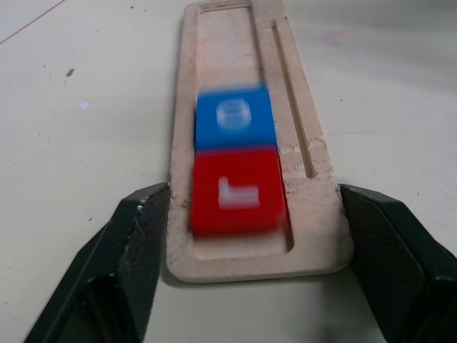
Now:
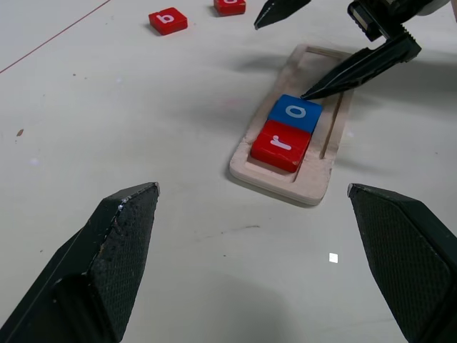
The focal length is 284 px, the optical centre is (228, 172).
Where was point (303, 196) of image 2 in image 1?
moved
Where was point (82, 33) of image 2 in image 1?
out of view
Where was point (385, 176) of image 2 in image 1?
out of view
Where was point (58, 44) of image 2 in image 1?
out of view
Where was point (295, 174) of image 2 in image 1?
moved
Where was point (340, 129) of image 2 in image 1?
moved
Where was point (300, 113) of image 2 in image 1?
moved
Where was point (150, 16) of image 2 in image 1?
out of view
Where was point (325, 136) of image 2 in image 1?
moved
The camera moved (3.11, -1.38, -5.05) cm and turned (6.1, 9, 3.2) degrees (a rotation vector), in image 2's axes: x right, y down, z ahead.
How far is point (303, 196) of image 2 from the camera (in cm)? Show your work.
Same point in image 1: it moved, so can't triangulate
Estimated depth ≈ 16.2 cm
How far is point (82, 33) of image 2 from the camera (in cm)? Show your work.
Same point in image 1: out of view, so can't triangulate
Estimated depth ≈ 27.6 cm
